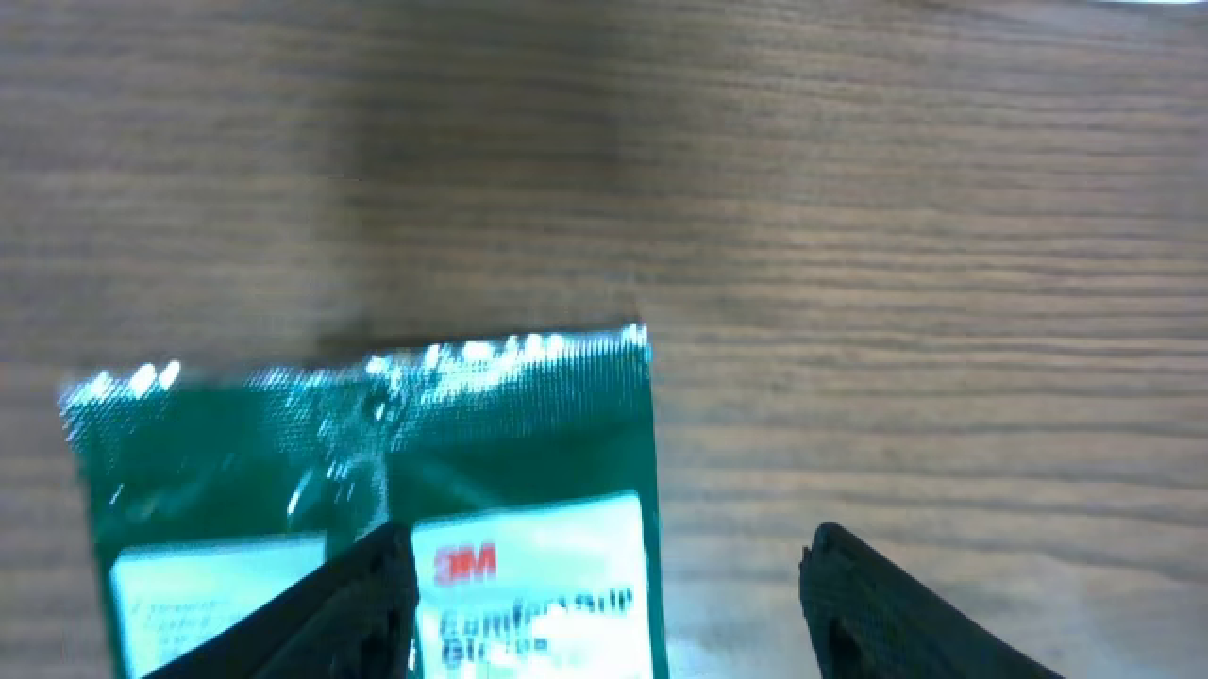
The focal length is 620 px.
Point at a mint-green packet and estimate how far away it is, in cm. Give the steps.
Pixel: (476, 440)
Edge pixels: (92, 531), (656, 501)
Apparent size = sqrt((656 - 92)^2 + (531 - 501)^2) = 565 px
Real size ≈ 13.8 cm
Distance from the camera = focal length * real size / apparent size = 620 * 13.8 / 565 = 15.1 cm
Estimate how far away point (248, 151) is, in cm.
15.0
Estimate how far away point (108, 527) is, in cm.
14.5
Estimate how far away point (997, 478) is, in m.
0.200
